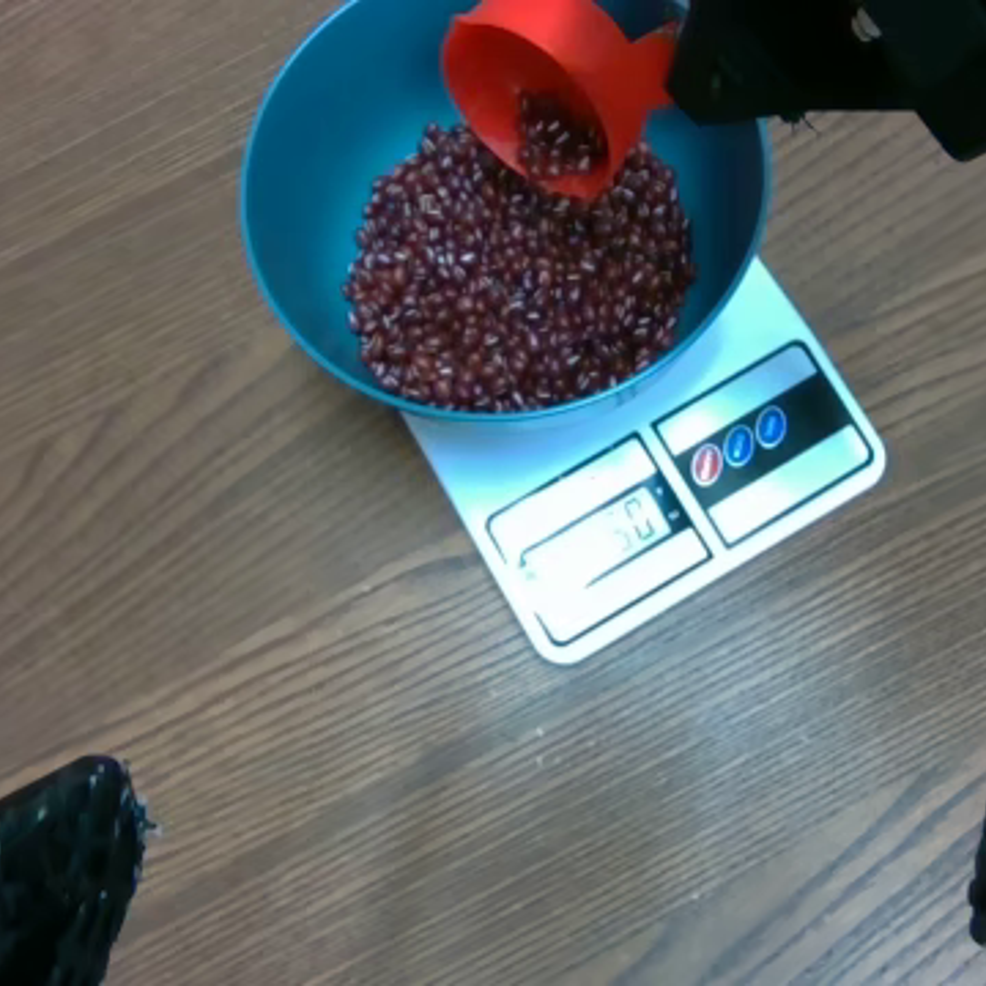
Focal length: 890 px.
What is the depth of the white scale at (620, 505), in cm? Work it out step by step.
True size ≈ 15.1 cm
Edge pixels: (480, 547), (821, 349)
Size in the image = sqrt((821 - 480)^2 + (547 - 349)^2) = 394 px
Depth = focal length * true size / size in the image = 890 * 15.1 / 394 = 34.1 cm
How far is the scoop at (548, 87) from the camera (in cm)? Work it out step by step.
True size ≈ 6.5 cm
Edge pixels: (442, 49), (645, 122)
Size in the image = sqrt((645 - 442)^2 + (122 - 49)^2) = 216 px
Depth = focal length * true size / size in the image = 890 * 6.5 / 216 = 26.8 cm
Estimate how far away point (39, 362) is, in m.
0.39
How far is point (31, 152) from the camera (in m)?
0.41
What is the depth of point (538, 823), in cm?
32.7
